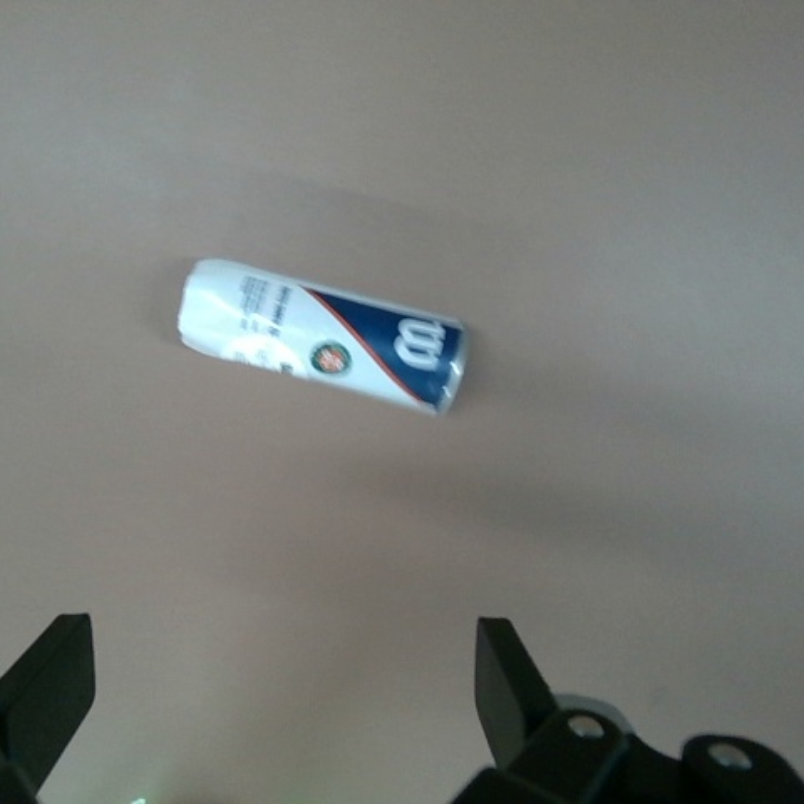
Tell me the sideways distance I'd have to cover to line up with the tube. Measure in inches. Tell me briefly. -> Probably 0.4 inches to the right.
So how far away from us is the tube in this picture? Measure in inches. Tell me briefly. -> 18.7 inches, roughly.
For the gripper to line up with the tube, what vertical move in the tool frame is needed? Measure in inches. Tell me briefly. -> A correction of 3.5 inches up.
